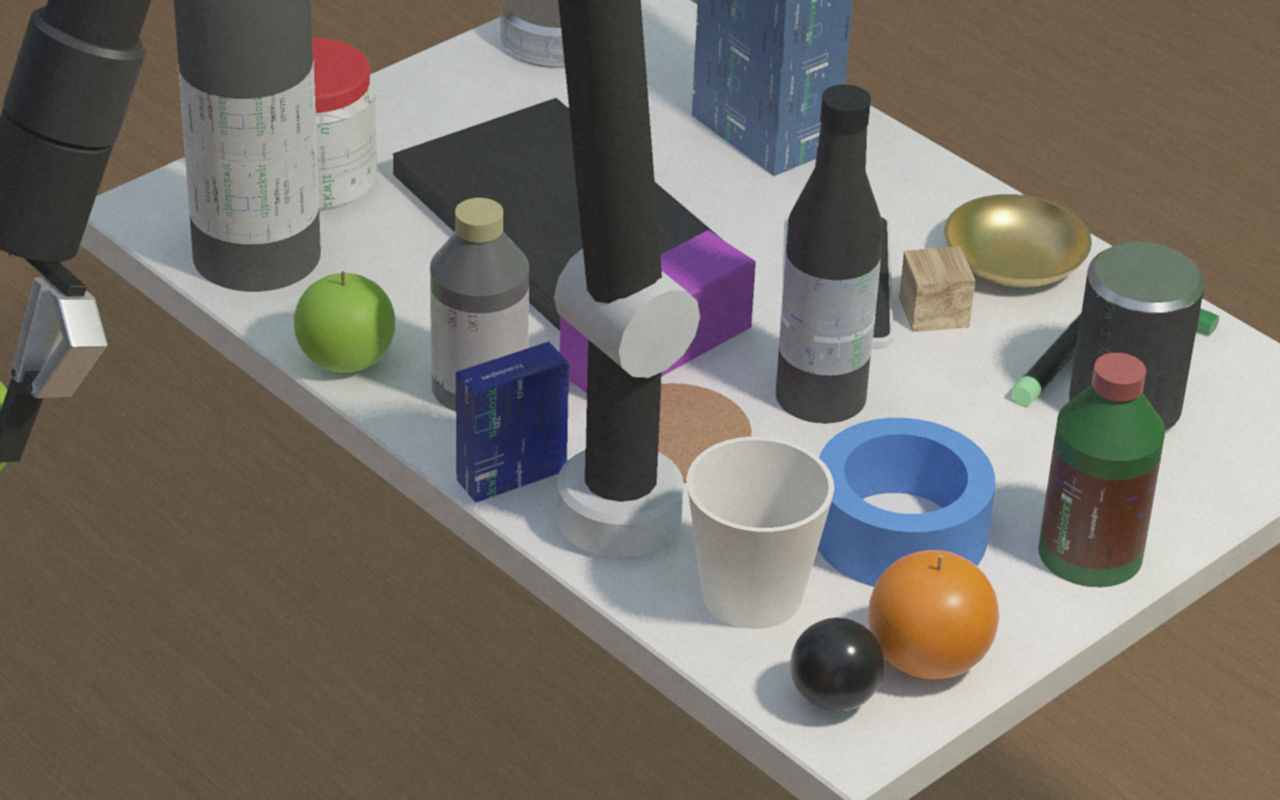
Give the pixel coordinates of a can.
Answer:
(1141, 319)

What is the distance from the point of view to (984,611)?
178.1cm

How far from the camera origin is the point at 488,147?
2203 mm

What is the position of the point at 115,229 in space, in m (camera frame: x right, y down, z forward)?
(-0.364, -0.118, 2.145)

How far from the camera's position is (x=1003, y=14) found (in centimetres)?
362.3

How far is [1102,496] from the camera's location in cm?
183.9

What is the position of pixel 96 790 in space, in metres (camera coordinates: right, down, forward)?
(-0.457, 0.328, 2.597)

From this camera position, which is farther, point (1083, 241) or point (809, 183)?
point (1083, 241)

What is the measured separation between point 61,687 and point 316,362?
793mm

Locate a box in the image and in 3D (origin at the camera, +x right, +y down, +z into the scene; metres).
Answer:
[511, 421], at (-0.079, 0.013, 1.903)

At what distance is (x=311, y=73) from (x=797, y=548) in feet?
1.598

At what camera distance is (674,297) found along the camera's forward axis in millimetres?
1787

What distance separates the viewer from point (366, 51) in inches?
138.47

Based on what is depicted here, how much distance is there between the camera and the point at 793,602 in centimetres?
184.2

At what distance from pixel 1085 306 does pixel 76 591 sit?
1.167 meters

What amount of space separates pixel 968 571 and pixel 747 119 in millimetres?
538

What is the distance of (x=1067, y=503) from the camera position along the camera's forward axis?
1.855 m

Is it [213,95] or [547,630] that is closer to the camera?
[213,95]

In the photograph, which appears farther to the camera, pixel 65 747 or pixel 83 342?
pixel 65 747
